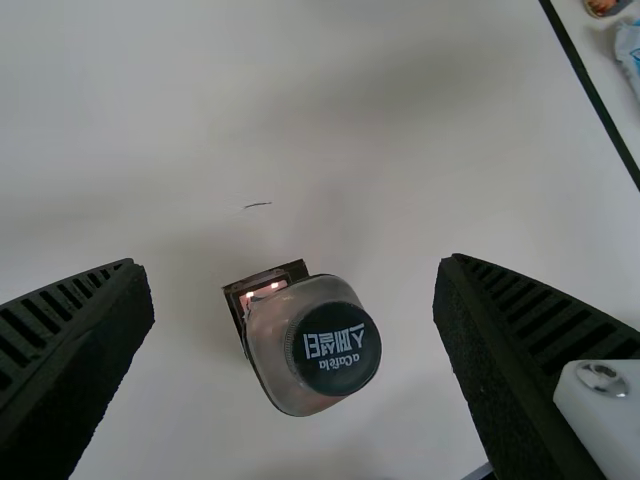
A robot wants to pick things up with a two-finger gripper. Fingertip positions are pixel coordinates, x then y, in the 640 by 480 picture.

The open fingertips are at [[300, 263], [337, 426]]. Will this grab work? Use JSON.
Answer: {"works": true}

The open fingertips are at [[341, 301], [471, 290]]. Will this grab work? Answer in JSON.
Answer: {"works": false, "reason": "finger_hits_object"}

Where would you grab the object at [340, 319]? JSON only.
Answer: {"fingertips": [[231, 362], [385, 322]]}

